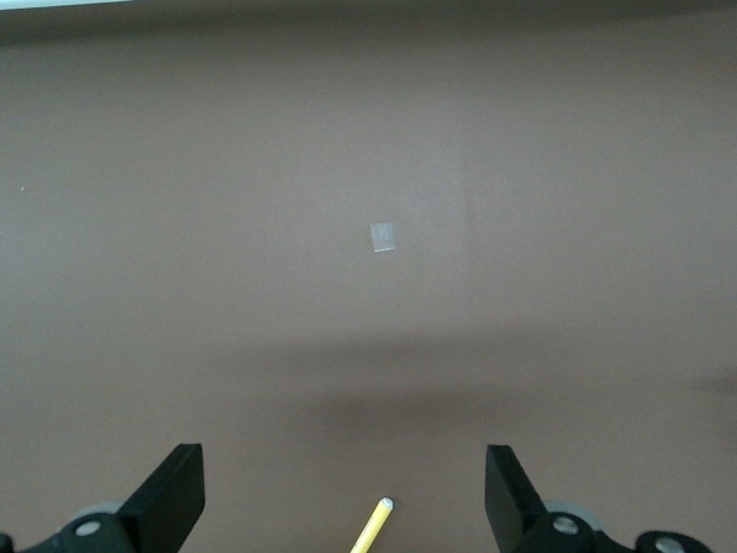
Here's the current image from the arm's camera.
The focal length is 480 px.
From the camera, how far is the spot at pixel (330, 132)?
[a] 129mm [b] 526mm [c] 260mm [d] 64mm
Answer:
[b] 526mm
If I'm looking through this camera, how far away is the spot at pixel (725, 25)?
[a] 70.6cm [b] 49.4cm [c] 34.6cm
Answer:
[b] 49.4cm
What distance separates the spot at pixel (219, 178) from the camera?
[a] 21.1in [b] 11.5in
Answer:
[a] 21.1in
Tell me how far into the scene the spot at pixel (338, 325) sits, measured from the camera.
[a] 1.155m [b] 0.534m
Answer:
[b] 0.534m
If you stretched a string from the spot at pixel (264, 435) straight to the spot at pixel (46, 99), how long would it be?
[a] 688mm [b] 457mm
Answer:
[b] 457mm
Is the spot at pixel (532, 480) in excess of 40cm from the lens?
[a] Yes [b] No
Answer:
[a] Yes
